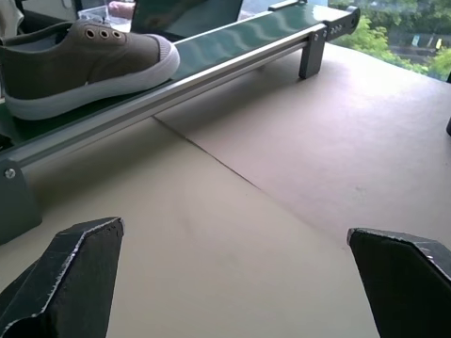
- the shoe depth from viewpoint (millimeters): 279
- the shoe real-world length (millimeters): 139
